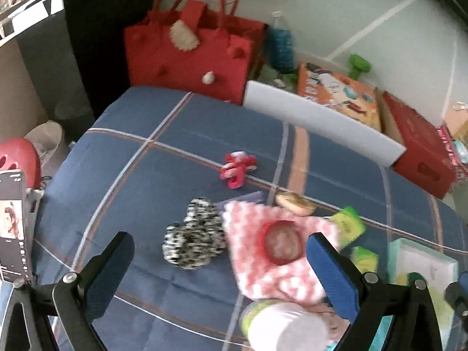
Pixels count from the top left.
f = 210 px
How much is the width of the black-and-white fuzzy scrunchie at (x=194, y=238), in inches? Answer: 2.1 in
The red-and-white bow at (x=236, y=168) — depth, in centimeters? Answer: 27.6 cm
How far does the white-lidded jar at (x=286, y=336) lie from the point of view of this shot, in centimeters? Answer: 11.2 cm
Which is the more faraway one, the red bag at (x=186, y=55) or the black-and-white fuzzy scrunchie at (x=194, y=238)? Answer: The red bag
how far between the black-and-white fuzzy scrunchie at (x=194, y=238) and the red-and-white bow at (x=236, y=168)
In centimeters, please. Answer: 11.1 cm
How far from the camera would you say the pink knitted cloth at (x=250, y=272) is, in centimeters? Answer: 21.0 cm
